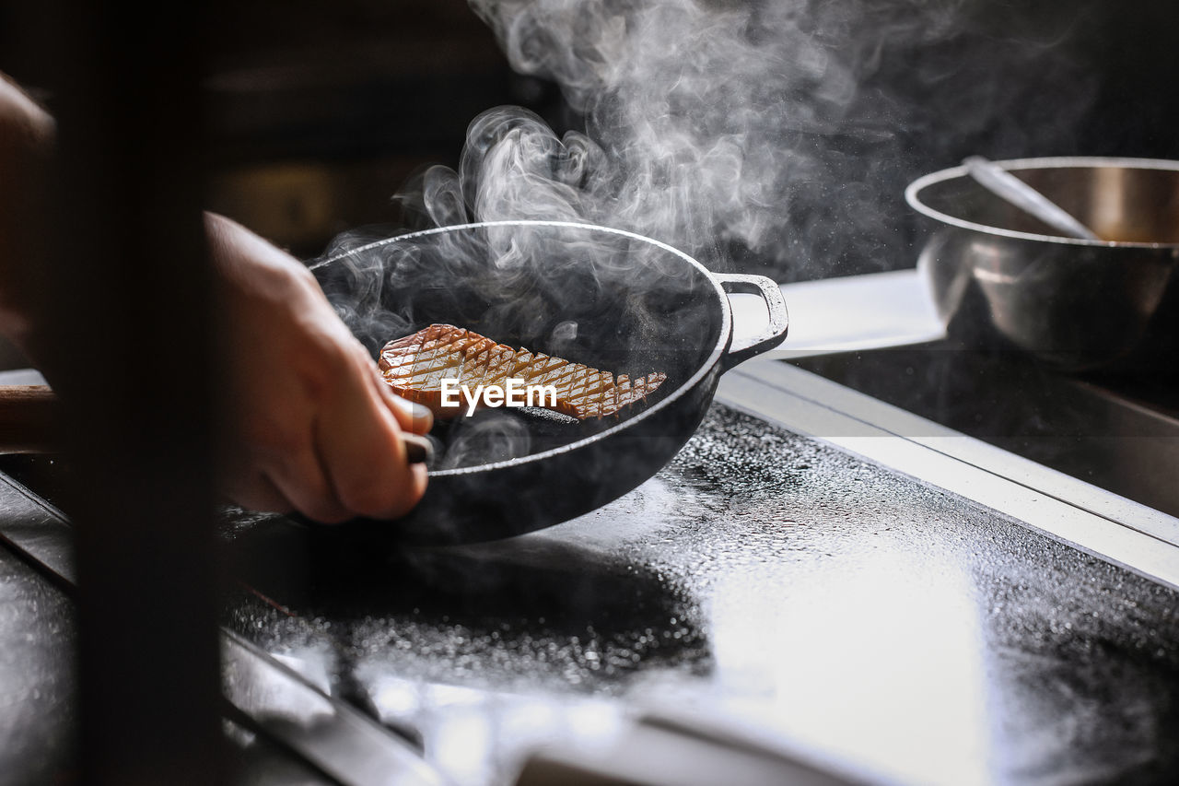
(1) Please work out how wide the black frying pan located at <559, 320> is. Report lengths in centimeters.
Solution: Something like 24.8 centimetres.
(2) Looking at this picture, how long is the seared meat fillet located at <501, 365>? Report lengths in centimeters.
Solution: Approximately 16.6 centimetres.
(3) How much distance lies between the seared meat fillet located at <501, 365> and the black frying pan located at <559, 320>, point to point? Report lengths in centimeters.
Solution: Roughly 6.8 centimetres.
